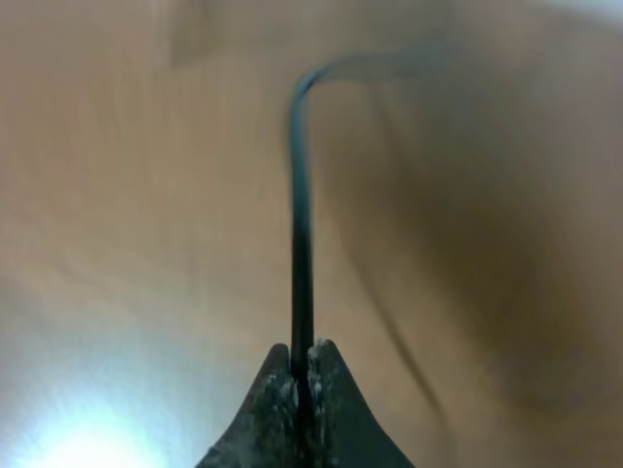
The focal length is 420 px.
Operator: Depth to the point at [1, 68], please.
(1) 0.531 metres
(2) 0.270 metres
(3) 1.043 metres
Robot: 2
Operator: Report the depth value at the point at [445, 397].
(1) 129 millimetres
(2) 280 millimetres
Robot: 2
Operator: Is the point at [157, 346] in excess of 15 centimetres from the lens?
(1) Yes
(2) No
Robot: 1
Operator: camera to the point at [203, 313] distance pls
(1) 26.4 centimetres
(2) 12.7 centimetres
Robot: 1
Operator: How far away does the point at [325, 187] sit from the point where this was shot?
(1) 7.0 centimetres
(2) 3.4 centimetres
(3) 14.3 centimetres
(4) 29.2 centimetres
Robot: 4
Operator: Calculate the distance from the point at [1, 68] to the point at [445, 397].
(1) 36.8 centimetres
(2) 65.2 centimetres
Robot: 1
